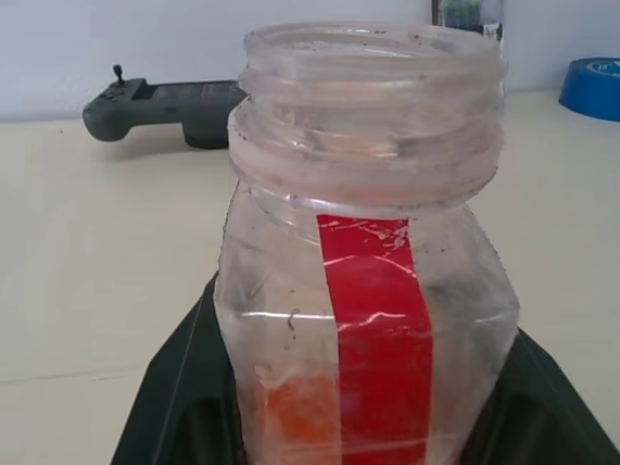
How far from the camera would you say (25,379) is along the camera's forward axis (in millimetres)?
209

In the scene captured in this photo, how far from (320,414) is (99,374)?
0.625 feet

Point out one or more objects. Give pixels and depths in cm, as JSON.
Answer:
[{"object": "red label strip", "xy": [372, 330], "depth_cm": 5.6}]

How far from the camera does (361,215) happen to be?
64mm

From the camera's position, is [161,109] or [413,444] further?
[161,109]

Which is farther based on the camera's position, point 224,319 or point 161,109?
point 161,109

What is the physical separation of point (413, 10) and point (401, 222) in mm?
550

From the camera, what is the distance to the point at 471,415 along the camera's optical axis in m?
0.064

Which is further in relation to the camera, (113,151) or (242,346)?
(113,151)

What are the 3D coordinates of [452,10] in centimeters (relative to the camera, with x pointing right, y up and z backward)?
(16.1, 25.2, -48.5)

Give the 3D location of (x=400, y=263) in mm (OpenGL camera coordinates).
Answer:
(13, -4, -62)

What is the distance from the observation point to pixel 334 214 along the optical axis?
6.4cm

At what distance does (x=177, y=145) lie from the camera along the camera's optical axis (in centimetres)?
44.3

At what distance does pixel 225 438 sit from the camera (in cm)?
6.3

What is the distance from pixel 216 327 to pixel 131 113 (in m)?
0.373

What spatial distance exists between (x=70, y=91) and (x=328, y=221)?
0.542 metres

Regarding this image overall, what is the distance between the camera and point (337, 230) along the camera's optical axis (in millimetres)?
63

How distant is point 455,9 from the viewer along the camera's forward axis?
48.5 cm
